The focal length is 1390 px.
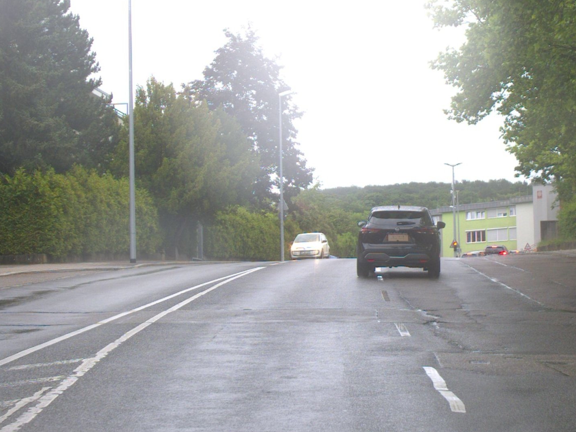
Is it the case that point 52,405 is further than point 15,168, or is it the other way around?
point 15,168

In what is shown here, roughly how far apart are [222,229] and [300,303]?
51278mm

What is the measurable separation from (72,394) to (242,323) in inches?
295

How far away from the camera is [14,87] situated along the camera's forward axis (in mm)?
47143

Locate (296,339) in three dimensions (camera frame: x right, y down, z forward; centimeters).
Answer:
(10, 141, 1583)

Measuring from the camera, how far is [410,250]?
1170 inches

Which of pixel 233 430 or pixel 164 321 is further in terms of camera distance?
pixel 164 321

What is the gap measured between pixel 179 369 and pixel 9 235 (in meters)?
32.3

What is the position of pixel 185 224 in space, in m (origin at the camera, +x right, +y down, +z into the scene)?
(-4.76, 0.40, 64.35)

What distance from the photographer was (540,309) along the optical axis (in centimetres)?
2081

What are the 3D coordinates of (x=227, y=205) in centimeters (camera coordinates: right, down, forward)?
(-279, -47, 6436)

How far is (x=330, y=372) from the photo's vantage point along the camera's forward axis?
12.7m

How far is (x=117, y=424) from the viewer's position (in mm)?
9701

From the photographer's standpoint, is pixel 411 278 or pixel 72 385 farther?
pixel 411 278

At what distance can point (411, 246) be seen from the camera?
29733mm

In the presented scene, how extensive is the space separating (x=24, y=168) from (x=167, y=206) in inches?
573

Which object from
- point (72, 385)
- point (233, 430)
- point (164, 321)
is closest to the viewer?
point (233, 430)

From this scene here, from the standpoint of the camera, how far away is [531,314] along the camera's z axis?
19.8m

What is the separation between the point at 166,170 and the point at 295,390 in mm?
52420

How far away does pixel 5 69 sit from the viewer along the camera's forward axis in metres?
47.2

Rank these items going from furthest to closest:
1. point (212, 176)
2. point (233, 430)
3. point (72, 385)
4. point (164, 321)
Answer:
point (212, 176) > point (164, 321) > point (72, 385) > point (233, 430)

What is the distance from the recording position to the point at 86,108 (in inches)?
2373

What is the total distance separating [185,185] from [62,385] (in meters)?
51.4
